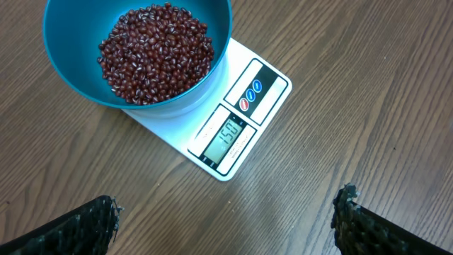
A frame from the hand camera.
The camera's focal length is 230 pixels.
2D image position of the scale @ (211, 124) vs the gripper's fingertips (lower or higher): Higher
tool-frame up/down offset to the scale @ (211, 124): 0.042 m down
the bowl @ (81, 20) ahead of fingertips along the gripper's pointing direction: 0.185 m
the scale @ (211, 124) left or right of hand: Left
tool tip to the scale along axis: 0.173 m
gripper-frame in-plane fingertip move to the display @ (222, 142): 0.006 m left and 0.061 m down
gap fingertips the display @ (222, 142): 0.175 m
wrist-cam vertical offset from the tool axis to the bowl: 0.068 m up
